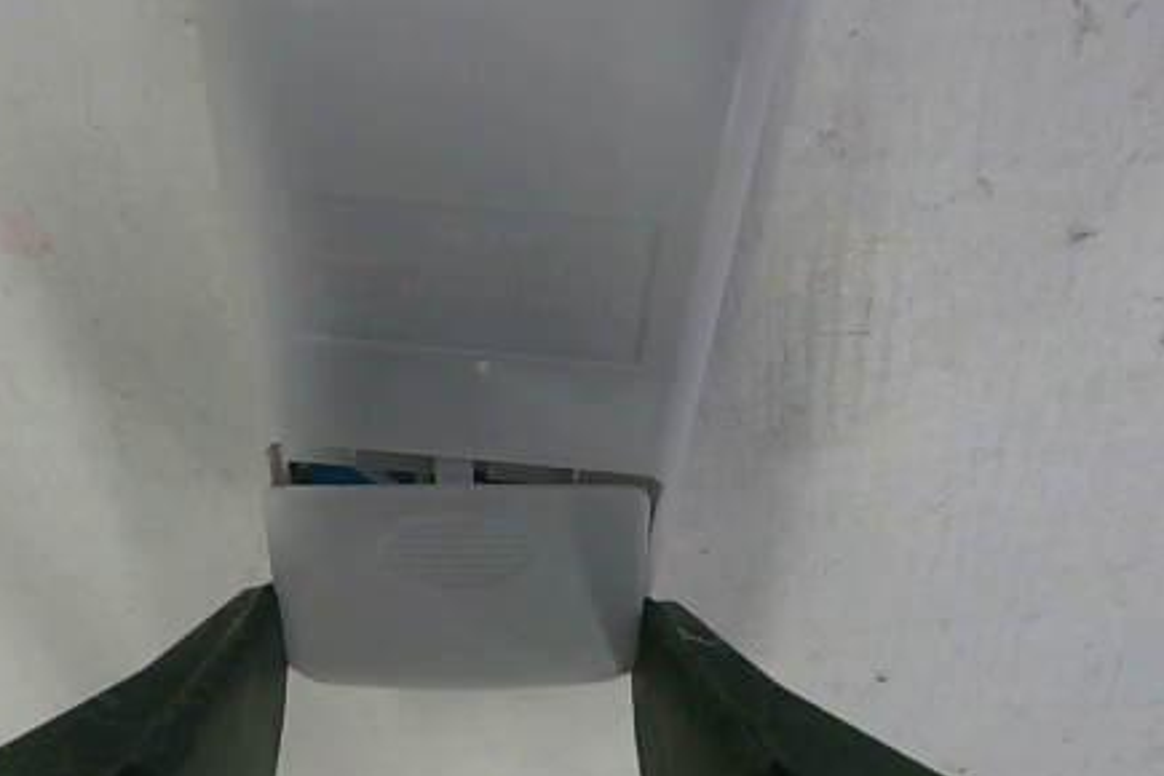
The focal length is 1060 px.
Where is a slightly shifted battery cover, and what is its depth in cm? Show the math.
Position in the image: (410, 584)
Endpoints: (276, 586), (643, 586)
Apparent size = 643 - 276 = 367 px
Actual size ≈ 4.7 cm
Depth = focal length × actual size / apparent size = 1060 × 4.7 / 367 = 13.6 cm
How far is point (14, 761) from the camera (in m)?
0.09
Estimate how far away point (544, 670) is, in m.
0.14
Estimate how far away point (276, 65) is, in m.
0.10
